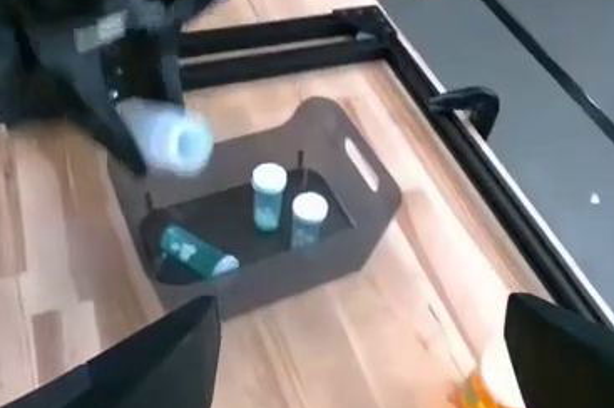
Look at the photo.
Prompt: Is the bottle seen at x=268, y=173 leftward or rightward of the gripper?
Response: Left, I think.

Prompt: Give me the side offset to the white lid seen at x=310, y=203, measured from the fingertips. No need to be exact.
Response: It's 19 mm left.

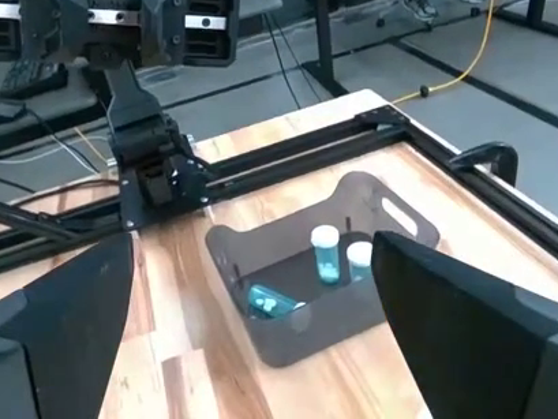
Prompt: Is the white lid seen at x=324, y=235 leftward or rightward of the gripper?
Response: Right, I think.

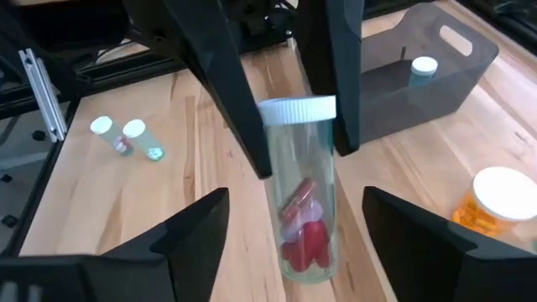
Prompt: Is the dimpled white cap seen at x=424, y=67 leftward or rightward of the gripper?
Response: Right, I think.

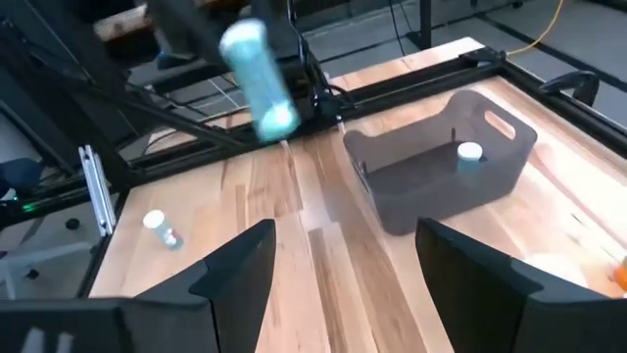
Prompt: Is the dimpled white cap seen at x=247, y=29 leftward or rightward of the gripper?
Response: Left, I think.

